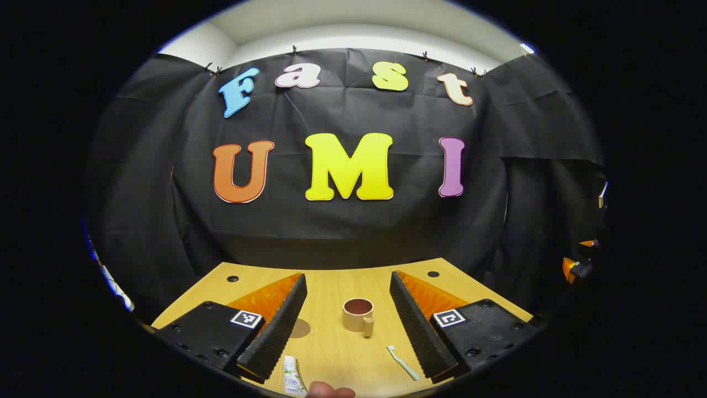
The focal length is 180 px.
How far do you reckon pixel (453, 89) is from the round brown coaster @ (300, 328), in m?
Between pixel (453, 89) and the round brown coaster @ (300, 328), the distance is 1.236 m.

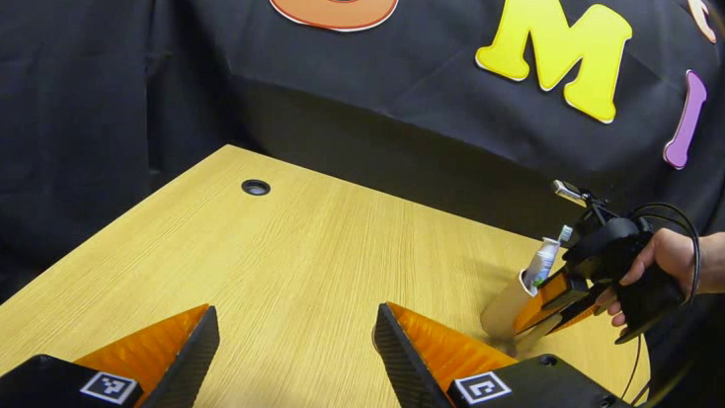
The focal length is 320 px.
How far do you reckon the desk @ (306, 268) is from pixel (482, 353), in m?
Between the desk @ (306, 268) and pixel (482, 353), the distance is 0.339 m.

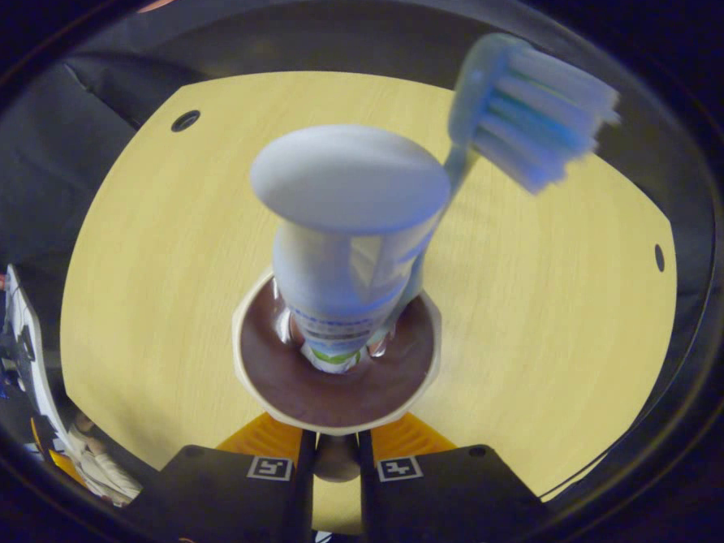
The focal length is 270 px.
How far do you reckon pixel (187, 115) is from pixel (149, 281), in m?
Between pixel (187, 115) and pixel (149, 281), the distance is 0.308 m.

